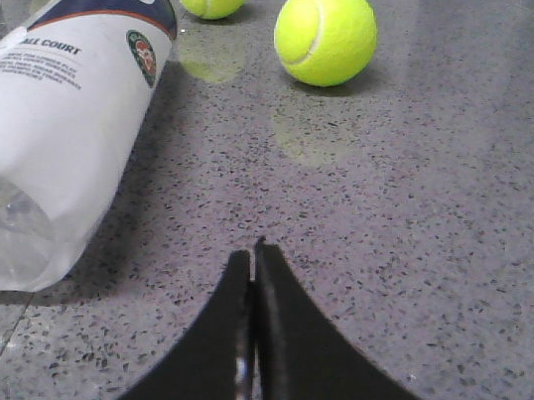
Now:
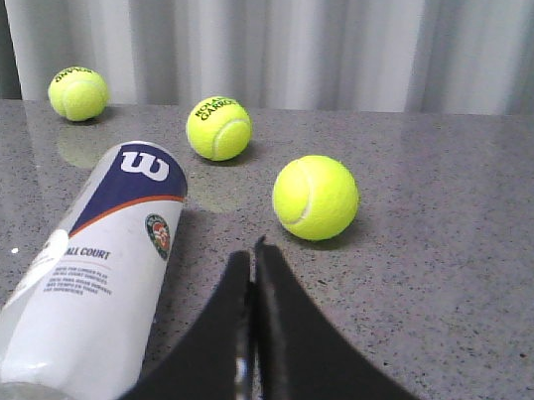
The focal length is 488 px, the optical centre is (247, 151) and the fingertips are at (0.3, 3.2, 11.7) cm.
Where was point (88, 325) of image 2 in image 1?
[48, 111]
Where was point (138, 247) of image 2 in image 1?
[117, 56]
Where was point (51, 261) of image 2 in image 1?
[2, 49]
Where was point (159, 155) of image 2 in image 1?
out of view
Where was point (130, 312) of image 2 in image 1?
[105, 115]
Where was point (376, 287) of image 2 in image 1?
[396, 128]
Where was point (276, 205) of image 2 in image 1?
[278, 42]
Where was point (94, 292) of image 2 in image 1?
[58, 81]
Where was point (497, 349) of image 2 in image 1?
out of view
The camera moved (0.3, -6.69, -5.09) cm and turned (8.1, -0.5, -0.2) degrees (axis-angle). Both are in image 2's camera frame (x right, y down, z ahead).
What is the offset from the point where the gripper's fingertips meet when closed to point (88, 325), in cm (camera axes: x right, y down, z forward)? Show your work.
Match in image 1: (48, 111)
Lens distortion: small
Corrected for the turn = (48, 111) rotated by (-8.1, 0.5, 0.2) degrees = (53, 179)
Disparity in y = 179 - 325 = -146 px
Pixels from centre = 179 - 151 = 28 px
Depth = (focal length * move down - pixels from centre * move ahead) / disparity = (488 * (-6.69) - 28 * (-5.09)) / (-146) = (-3264.72 - (-142.52)) / (-146) = -3122.2 / (-146) = 21.4 cm
Right of the camera = (x - centre x) * depth / focal length = (88 - 247) * 21.4 / 488 = -7.0 cm
Down from the camera = (y - centre y) * depth / focal length = (325 - 151) * 21.4 / 488 = 7.6 cm
Offset = (right, down, depth) - fingertips = (-7.0, 7.6, 21.4) - (0.3, 3.2, 11.7) = (-7.3, 4.4, 9.7) cm
Between the fingers? no
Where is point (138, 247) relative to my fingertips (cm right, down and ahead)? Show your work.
Match in image 1: (117, 56)
Lens distortion: small
Corrected for the turn = (117, 56) rotated by (-8.1, 0.5, 0.2) degrees = (124, 126)
Disparity in y = 126 - 247 = -121 px
Pixels from centre = 126 - 151 = -25 px
Depth = (focal length * move down - pixels from centre * move ahead) / disparity = (488 * (-6.69) - (-25) * (-5.09)) / (-121) = (-3264.72 - 127.25) / (-121) = -3391.97 / (-121) = 28.0 cm
Right of the camera = (x - centre x) * depth / focal length = (138 - 247) * 28.0 / 488 = -6.3 cm
Down from the camera = (y - centre y) * depth / focal length = (247 - 151) * 28.0 / 488 = 5.5 cm
Offset = (right, down, depth) - fingertips = (-6.3, 5.5, 28.0) - (0.3, 3.2, 11.7) = (-6.6, 2.3, 16.3) cm
Between the fingers? no
